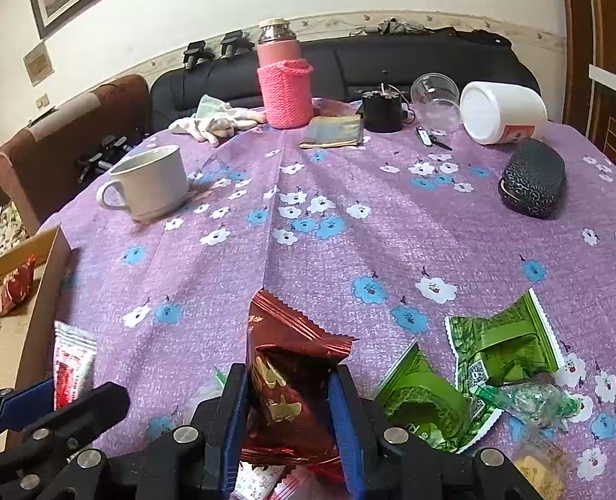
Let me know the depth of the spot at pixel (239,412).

Roughly 8.8 centimeters

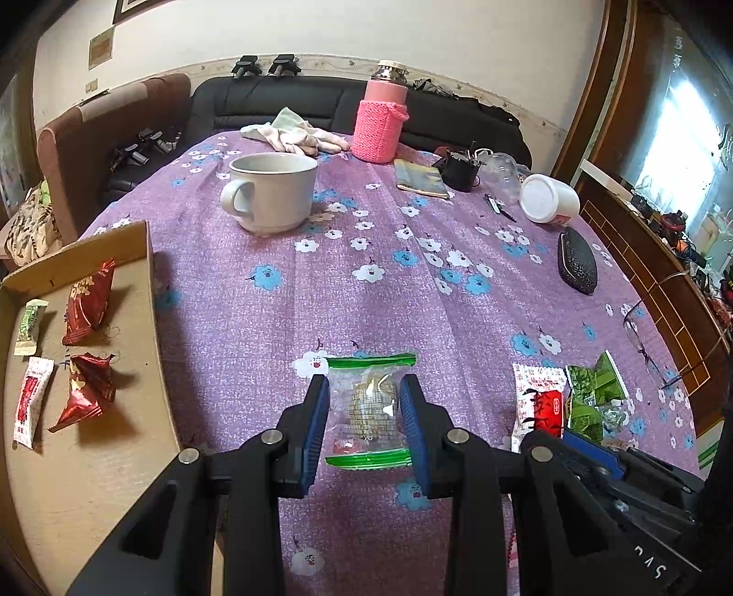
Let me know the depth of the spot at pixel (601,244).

Roughly 44.1 centimeters

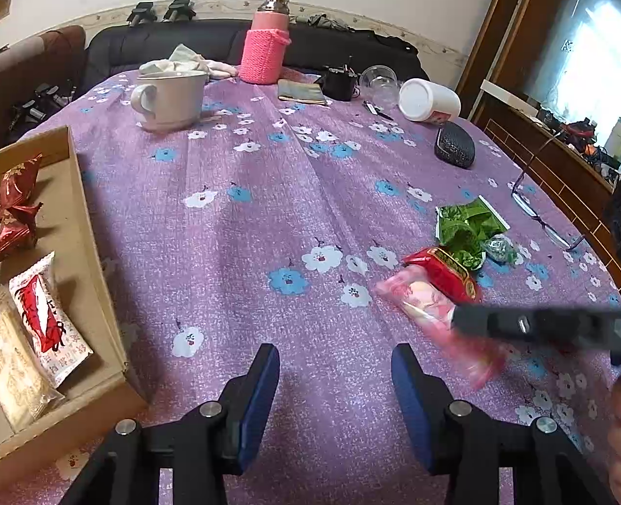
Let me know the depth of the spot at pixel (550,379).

Roughly 15.9 centimeters

